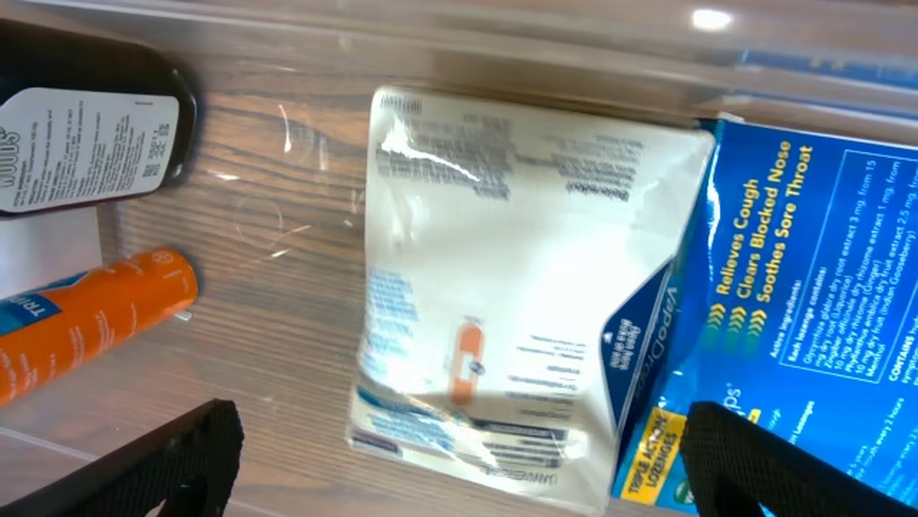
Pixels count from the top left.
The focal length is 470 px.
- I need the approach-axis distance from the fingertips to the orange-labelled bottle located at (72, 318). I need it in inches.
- 1.9 in
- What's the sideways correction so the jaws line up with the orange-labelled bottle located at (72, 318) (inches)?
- Left 4.7 in
